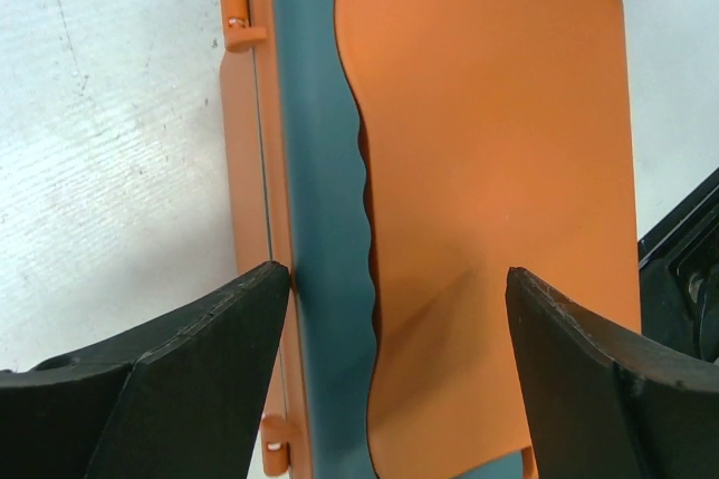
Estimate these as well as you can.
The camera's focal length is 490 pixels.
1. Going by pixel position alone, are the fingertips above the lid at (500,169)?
no
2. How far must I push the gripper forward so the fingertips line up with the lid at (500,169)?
about 0.042 metres
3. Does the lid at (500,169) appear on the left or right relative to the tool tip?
right
